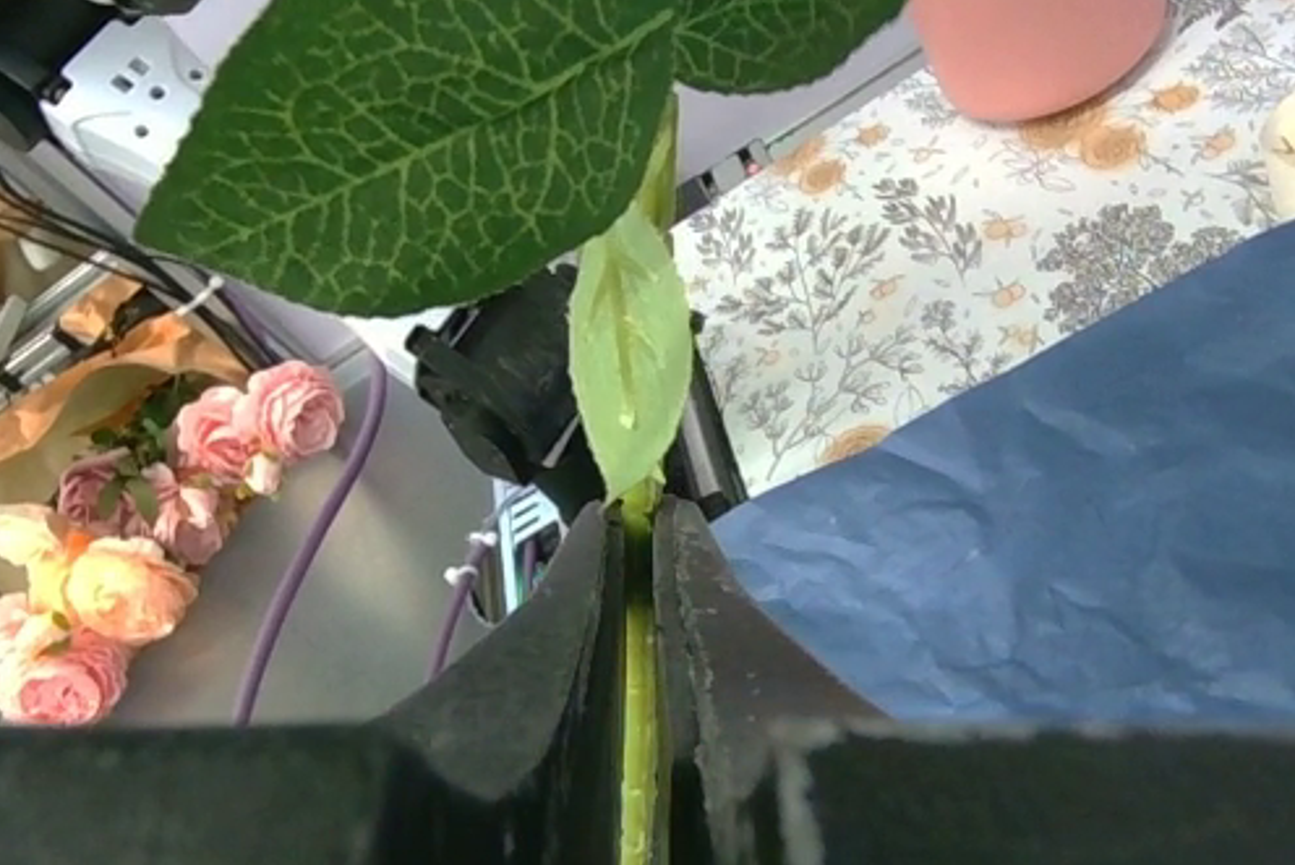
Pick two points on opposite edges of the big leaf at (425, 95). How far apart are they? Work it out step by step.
Real size ≈ 3.7 cm
Edges: (252, 29), (639, 178)
Size in pixels = √((639 − 252)² + (178 − 29)²) = 415 px
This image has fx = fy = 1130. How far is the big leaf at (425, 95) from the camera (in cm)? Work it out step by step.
Depth = focal length × real size / size in pixels = 1130 × 3.7 / 415 = 10.1 cm
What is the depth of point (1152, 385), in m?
0.438
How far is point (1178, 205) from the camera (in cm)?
50.3
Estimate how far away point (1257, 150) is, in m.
0.499
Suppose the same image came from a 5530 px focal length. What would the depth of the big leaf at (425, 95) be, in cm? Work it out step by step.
Depth = focal length × real size / size in pixels = 5530 × 3.7 / 415 = 49.3 cm
